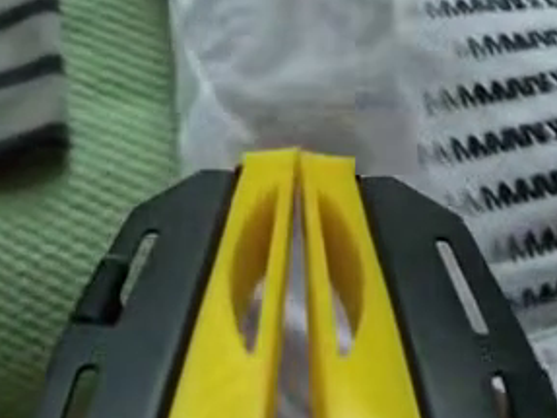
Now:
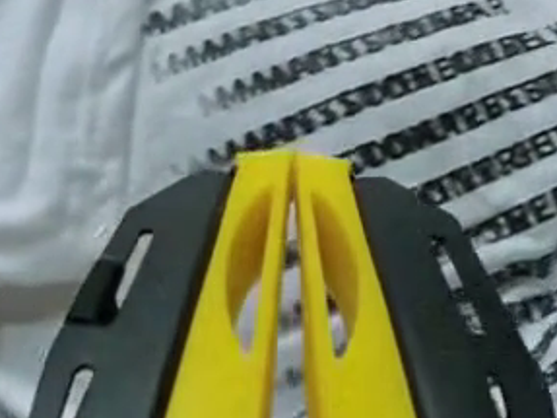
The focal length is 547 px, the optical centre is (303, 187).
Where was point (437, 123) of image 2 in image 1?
out of view
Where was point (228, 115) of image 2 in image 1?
[477, 63]
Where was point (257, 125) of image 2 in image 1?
[502, 77]
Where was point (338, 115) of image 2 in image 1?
out of view
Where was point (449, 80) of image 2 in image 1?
out of view
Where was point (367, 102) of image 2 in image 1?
out of view
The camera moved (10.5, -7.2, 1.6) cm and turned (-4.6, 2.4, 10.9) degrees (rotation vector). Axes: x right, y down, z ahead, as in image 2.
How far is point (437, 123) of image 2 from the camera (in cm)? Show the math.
Match in image 1: out of view, so can't triangulate
Depth by eye ≈ 27.2 cm
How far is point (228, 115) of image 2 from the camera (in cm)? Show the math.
Match in image 1: (477, 63)
Lens distortion: too large to triangulate
Depth by eye ≈ 27.1 cm
